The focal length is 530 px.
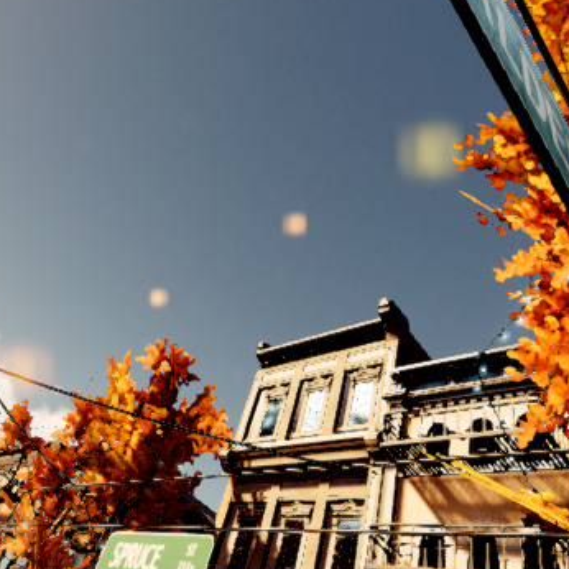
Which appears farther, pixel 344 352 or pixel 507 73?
pixel 344 352

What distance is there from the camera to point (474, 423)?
41.3 feet

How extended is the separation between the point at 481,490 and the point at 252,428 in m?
7.40

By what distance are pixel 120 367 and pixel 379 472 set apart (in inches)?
274

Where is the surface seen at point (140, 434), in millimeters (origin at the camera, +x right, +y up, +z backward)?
(-3369, -3452, -11833)

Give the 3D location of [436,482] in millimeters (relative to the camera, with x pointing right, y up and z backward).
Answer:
(3156, -4270, -12055)

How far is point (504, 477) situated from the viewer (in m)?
11.3

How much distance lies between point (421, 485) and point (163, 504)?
20.1 feet

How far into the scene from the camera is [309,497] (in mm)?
13868

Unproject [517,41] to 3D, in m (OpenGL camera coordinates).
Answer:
(0.56, 0.60, -1.37)

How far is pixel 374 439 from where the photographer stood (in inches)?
514

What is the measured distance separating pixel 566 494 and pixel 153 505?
8803 mm

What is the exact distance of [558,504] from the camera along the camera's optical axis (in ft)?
34.2

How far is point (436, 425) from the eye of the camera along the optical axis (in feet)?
43.0

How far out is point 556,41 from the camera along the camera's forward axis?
5.47m

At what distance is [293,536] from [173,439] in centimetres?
392

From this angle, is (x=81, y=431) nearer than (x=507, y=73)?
No

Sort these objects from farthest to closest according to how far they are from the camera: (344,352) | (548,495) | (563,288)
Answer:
1. (344,352)
2. (548,495)
3. (563,288)

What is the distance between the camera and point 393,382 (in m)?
14.4

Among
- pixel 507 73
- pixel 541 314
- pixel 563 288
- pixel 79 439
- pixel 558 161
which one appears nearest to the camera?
pixel 507 73

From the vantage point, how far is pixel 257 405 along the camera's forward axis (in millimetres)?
17479

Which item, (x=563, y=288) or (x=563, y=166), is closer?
(x=563, y=166)

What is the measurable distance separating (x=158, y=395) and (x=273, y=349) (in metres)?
5.73
